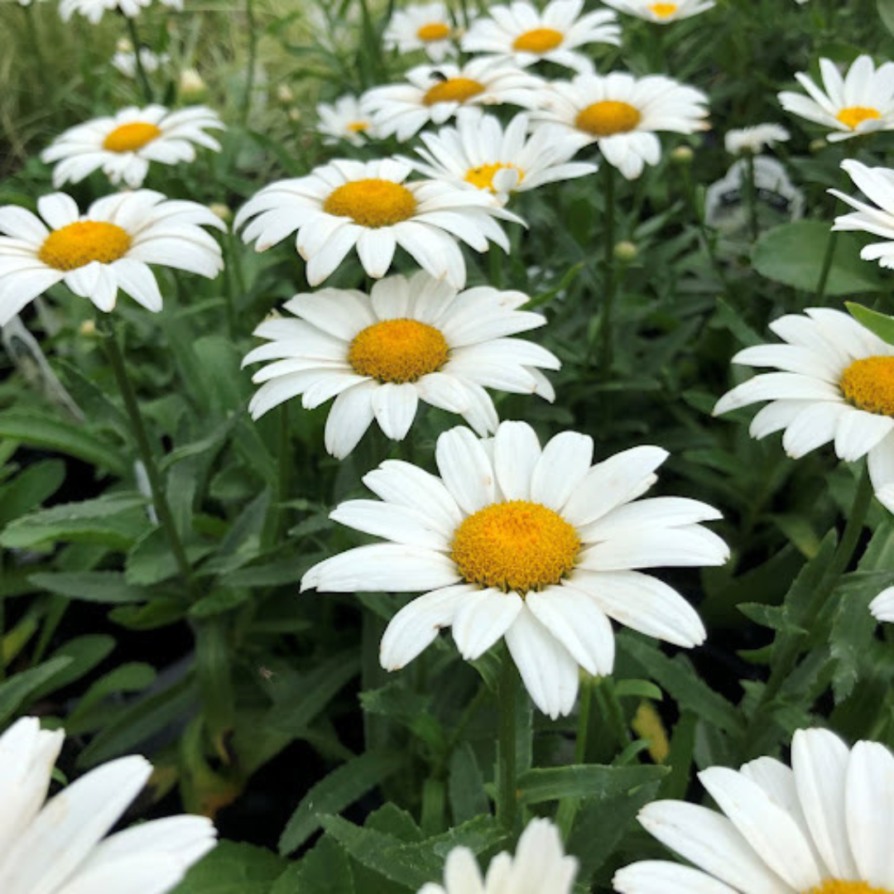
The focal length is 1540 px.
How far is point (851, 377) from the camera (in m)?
0.324
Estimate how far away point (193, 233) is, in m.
0.372
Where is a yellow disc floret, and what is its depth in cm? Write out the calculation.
Position in the image: (515, 546)
Endpoints: (451, 547), (579, 545)
Apparent span = sqrt((579 - 451)**2 + (547 - 545)**2) = 128 px
True span ~ 2.4 cm
Depth = focal length * true span / apparent span = 1540 * 2.4 / 128 = 28.9 cm
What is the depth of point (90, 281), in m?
0.350
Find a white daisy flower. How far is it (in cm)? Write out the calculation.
Position in the image: (523, 555)
Endpoints: (315, 565), (723, 561)
Apparent span = sqrt((723 - 315)**2 + (565 - 561)**2) = 408 px
True span ~ 7.6 cm
Depth = focal length * true span / apparent span = 1540 * 7.6 / 408 = 28.7 cm
